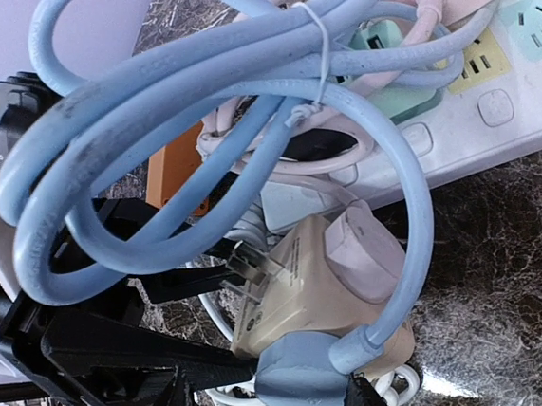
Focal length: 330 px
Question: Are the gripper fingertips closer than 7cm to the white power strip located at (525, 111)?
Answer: no

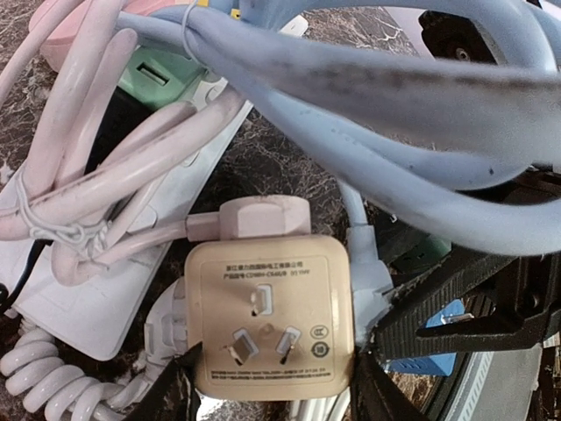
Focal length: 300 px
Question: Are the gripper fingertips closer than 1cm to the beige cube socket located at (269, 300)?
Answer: no

